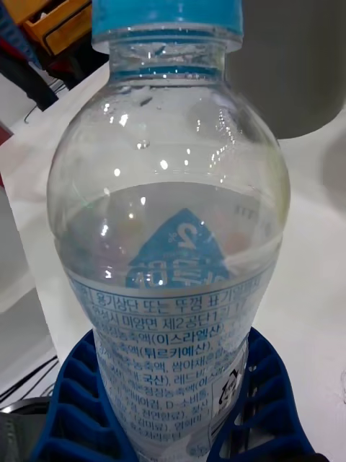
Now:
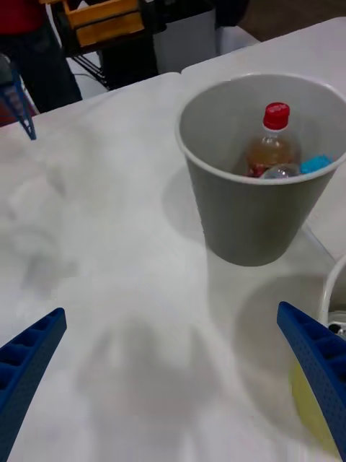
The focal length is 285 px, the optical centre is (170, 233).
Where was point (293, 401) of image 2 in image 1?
out of view
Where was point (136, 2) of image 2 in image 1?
out of view
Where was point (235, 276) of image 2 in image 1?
[299, 145]
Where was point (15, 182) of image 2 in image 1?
[34, 172]
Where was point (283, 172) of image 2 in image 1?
out of view
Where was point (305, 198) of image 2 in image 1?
out of view
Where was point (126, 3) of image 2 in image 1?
out of view
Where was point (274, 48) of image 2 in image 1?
out of view
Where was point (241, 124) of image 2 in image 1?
out of view
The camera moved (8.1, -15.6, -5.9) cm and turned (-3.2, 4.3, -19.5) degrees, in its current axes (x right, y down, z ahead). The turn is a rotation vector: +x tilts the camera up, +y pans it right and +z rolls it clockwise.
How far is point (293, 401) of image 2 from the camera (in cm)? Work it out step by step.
Match in image 1: out of view, so can't triangulate
Estimated depth ≈ 36.1 cm
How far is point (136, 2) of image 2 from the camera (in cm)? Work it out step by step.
Match in image 1: out of view, so can't triangulate
Estimated depth ≈ 103.6 cm
